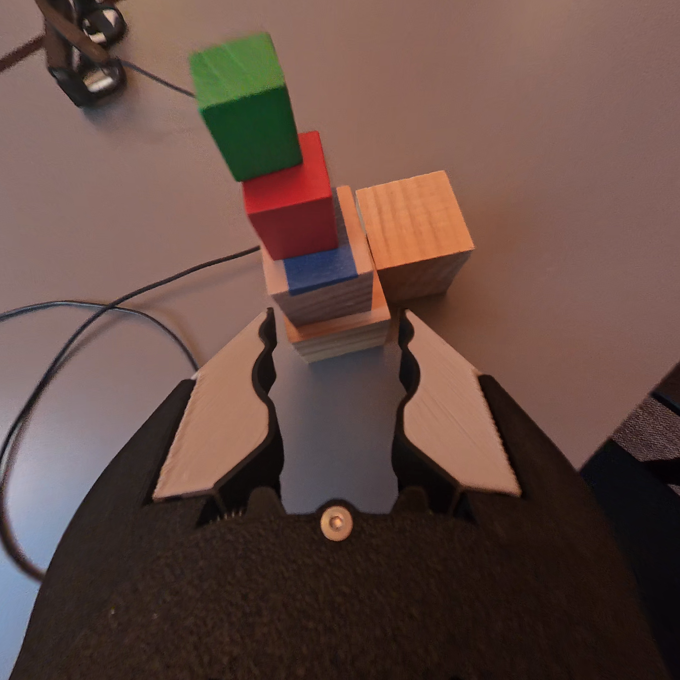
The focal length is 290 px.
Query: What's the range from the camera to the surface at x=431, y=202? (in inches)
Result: 6.1 in
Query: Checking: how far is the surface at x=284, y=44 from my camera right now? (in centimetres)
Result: 26.7 cm
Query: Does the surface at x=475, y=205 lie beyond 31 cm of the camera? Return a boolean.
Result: false
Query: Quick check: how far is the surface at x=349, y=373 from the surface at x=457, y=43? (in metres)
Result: 0.307 m
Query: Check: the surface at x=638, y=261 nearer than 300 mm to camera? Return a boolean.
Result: true
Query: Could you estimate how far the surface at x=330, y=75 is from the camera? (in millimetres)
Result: 253 mm
